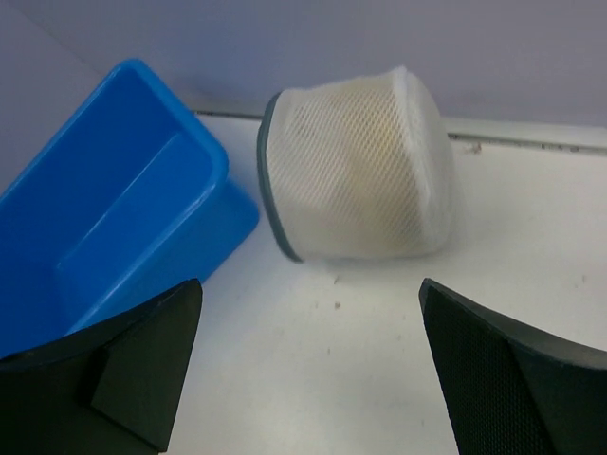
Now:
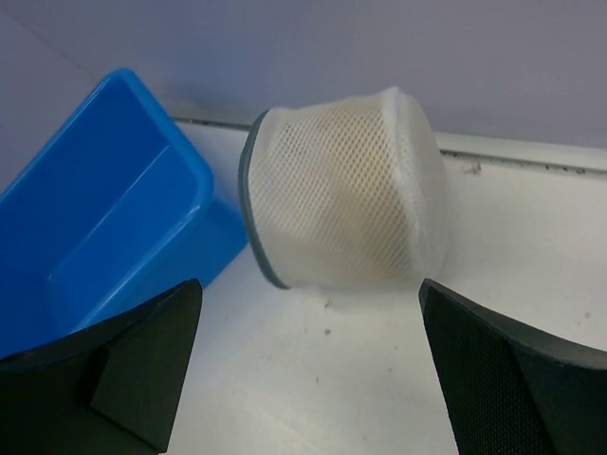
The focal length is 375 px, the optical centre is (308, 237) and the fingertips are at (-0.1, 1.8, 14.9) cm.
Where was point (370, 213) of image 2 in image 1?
[382, 180]
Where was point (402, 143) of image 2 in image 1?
[413, 114]
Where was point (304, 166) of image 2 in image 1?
[319, 140]
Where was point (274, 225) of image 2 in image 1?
[291, 196]
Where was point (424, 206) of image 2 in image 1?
[433, 172]
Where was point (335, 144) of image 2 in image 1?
[349, 118]
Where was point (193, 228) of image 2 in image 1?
[208, 207]
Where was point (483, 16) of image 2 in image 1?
out of view
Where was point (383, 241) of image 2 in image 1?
[395, 208]
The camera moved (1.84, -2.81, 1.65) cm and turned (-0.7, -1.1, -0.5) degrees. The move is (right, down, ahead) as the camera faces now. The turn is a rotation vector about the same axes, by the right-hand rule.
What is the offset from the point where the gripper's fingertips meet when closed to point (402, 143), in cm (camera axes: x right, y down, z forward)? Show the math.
Match in image 1: (413, 114)
Lens distortion: small
Without the rotation = (413, 114) rotated by (0.7, 1.1, 0.5) degrees = (422, 109)
Disparity in y = 109 - 143 = -34 px
Pixels from centre = 109 - 237 = -128 px
Depth = (focal length · move down - pixels from centre · move ahead) / disparity = (375 · (-2.81) - (-128) · 1.65) / (-34) = (-1053.75 - (-211.2)) / (-34) = -842.55 / (-34) = 24.8 cm
Right of the camera ≈ 6.3 cm
Down from the camera ≈ -6.3 cm
From the fingertips = (right, down, depth) - fingertips = (6.3, -6.3, 24.8) - (-0.1, 1.8, 14.9) = (6.4, -8.1, 9.9) cm
Between the fingers? no
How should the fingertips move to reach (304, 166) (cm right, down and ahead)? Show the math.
Match in image 1: (319, 140)
Lens distortion: small
Without the rotation = (319, 140) rotated by (0.7, 1.1, 0.5) degrees = (327, 135)
Disparity in y = 135 - 166 = -31 px
Pixels from centre = 135 - 237 = -102 px
Depth = (focal length · move down - pixels from centre · move ahead) / disparity = (375 · (-2.81) - (-102) · 1.65) / (-31) = (-1053.75 - (-168.3)) / (-31) = -885.45 / (-31) = 28.6 cm
Right of the camera = (x - centre x) · depth / focal length = (304 - 308) · 28.6 / 375 = -0.3 cm
Down from the camera = (y - centre y) · depth / focal length = (166 - 237) · 28.6 / 375 = -5.4 cm
From the fingertips = (right, down, depth) - fingertips = (-0.3, -5.4, 28.6) - (-0.1, 1.8, 14.9) = (-0.2, -7.2, 13.7) cm
Between the fingers? no
